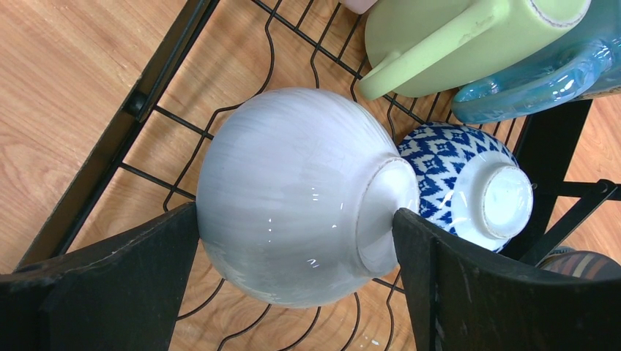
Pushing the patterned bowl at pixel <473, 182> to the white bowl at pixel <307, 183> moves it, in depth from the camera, closer
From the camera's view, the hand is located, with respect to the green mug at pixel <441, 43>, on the left.
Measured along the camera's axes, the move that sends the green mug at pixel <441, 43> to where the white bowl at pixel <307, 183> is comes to 6.6 centimetres to the left, 6.8 centimetres down and 3.2 centimetres back.
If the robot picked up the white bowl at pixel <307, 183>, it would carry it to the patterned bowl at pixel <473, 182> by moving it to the right in the frame.
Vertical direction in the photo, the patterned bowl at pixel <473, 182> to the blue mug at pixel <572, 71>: up.
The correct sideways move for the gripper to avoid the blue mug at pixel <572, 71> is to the left.
